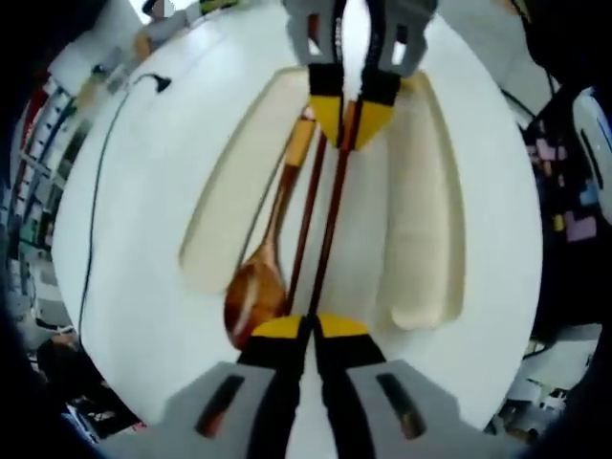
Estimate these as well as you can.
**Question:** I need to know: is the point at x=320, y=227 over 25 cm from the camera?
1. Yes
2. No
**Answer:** 2

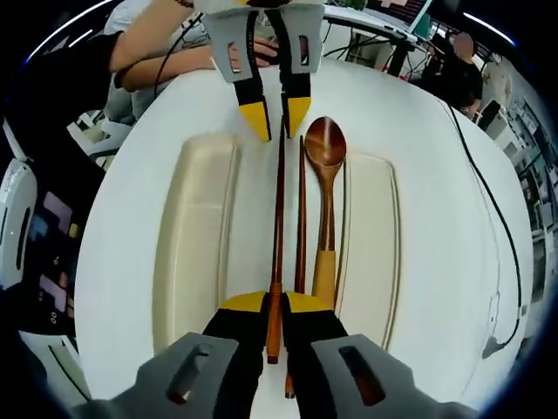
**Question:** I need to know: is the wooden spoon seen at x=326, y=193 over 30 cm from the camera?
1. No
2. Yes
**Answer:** 1

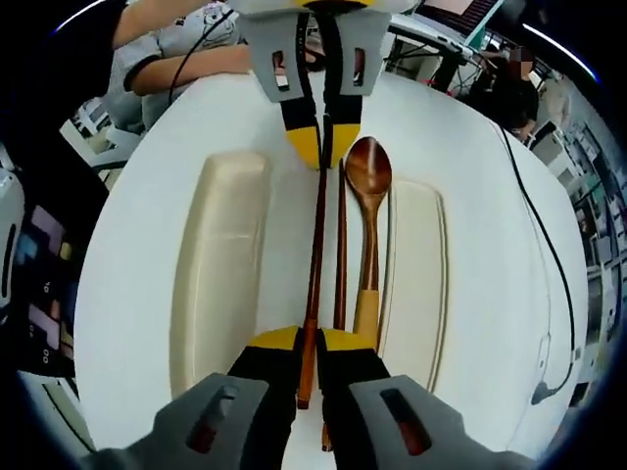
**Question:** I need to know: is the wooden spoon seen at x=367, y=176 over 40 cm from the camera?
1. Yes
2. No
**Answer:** 2

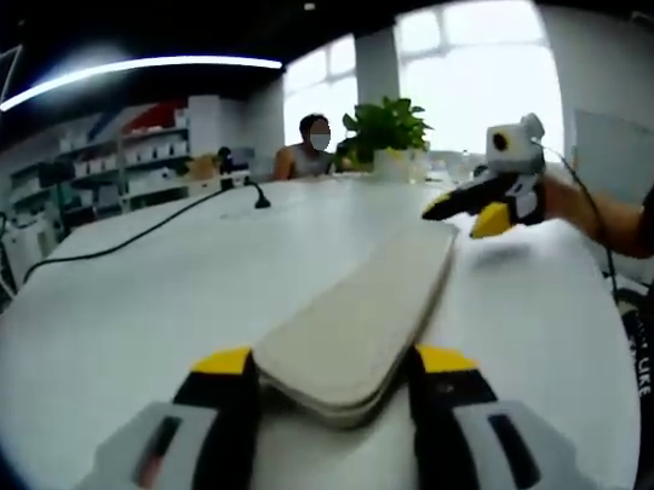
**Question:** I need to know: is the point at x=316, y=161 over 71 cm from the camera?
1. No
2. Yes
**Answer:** 2

